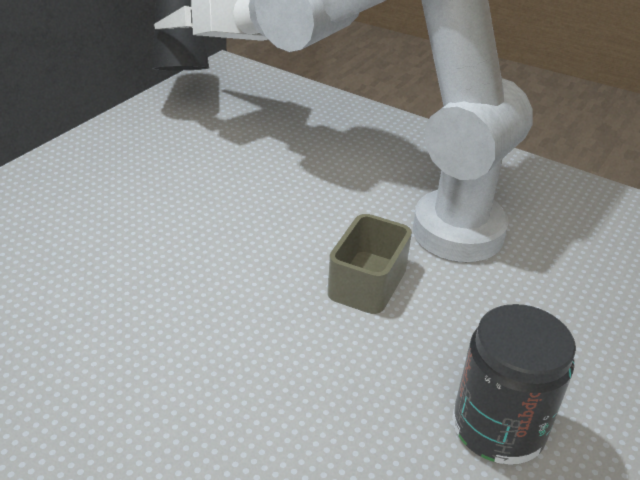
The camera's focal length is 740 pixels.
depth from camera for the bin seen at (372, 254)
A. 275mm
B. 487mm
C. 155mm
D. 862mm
D

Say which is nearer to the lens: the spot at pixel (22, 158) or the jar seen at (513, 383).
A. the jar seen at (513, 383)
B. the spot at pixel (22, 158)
A

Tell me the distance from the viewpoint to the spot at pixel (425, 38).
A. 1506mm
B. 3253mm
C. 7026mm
B

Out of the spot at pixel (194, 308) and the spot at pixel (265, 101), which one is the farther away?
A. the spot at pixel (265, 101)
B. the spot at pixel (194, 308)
A

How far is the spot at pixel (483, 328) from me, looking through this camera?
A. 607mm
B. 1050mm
A

